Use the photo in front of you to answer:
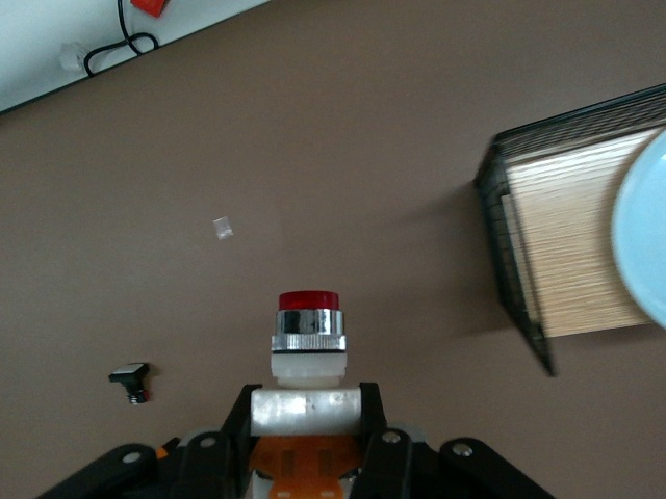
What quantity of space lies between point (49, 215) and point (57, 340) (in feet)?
0.71

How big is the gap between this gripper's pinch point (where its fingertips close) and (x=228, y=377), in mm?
481

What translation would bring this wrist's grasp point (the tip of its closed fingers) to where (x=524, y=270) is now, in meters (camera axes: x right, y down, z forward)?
(0.167, -0.048, 0.170)

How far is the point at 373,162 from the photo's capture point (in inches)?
20.39

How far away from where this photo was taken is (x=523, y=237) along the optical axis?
331 millimetres

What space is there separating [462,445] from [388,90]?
47.4cm

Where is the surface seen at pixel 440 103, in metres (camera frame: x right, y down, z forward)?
(0.127, -0.184, 0.489)

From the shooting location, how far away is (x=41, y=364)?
0.71 meters

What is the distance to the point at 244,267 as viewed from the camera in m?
0.58

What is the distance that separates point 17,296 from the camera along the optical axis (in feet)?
2.33

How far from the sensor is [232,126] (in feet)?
1.86

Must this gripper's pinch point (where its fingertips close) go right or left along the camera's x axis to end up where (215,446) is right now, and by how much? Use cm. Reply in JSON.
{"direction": "left", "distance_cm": 2.4}

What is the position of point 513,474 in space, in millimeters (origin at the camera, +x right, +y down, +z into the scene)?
(43, 54, 98)

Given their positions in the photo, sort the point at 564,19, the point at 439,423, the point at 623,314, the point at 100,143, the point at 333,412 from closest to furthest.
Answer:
the point at 333,412 → the point at 623,314 → the point at 564,19 → the point at 439,423 → the point at 100,143

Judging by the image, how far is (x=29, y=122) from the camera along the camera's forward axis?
0.67 m

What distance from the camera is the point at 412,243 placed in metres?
0.51

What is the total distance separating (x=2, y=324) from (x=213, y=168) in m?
0.52

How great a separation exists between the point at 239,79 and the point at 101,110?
24.5cm

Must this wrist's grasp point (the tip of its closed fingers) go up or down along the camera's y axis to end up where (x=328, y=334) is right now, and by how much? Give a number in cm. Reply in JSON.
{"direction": "up", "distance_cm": 3.2}

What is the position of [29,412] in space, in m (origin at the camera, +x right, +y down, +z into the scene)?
(-0.555, 0.287, 0.724)

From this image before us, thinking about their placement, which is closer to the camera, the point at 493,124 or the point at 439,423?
the point at 493,124

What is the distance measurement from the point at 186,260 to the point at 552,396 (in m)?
0.53

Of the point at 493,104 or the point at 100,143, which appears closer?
the point at 493,104

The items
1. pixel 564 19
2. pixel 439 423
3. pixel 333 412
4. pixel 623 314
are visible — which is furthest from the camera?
pixel 439 423

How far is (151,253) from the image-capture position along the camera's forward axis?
624mm

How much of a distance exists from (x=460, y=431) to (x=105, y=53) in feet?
2.47

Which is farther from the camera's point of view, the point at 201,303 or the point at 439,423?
the point at 201,303
